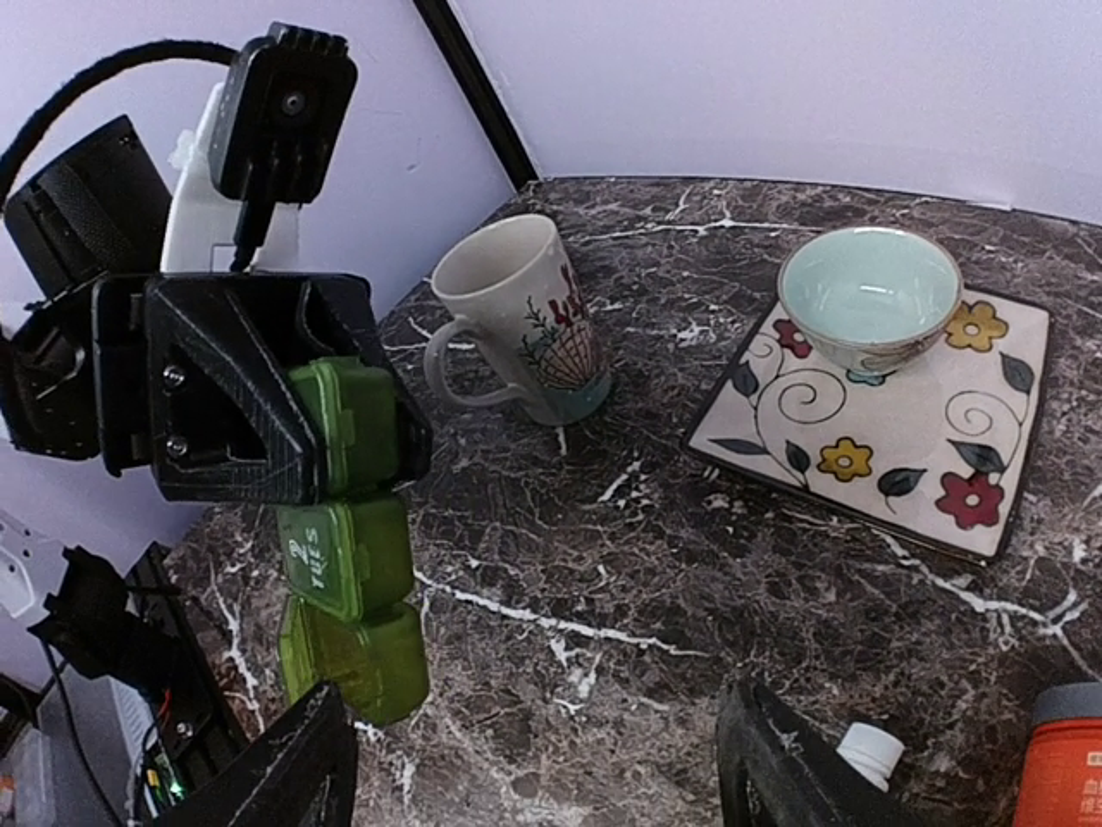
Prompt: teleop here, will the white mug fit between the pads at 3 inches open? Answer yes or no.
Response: no

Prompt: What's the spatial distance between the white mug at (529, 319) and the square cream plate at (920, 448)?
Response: It's about 10.0 inches.

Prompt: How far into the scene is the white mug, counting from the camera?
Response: I'd say 14.6 inches.

